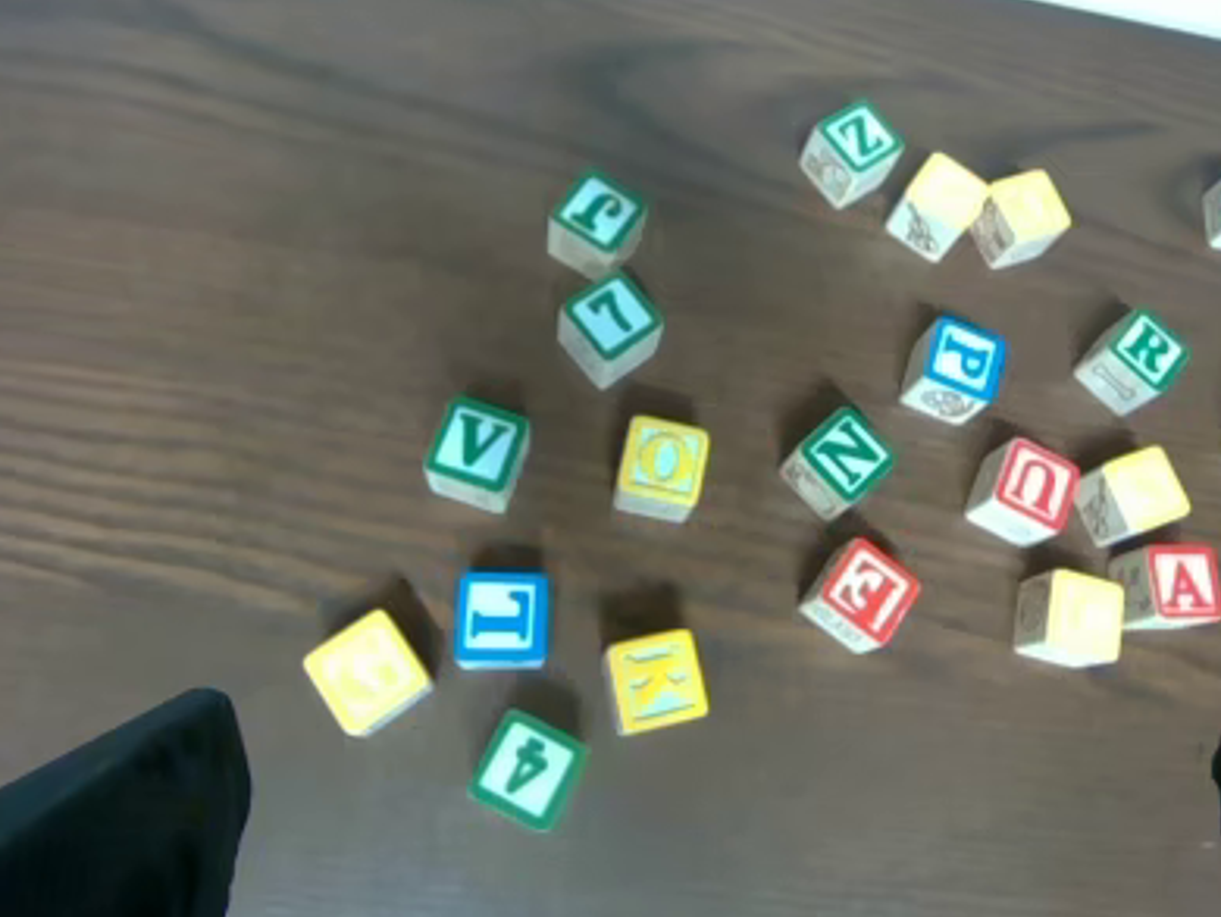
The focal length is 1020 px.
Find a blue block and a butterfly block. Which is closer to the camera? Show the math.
Blue block: pixel (505, 596), depth: about 35.0 cm
Butterfly block: pixel (1166, 574), depth: about 39.9 cm
Depths: 35.0 < 39.9
Closer to the camera: blue block
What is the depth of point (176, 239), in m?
0.40
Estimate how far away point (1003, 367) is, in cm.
45.2
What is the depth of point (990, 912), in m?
0.37
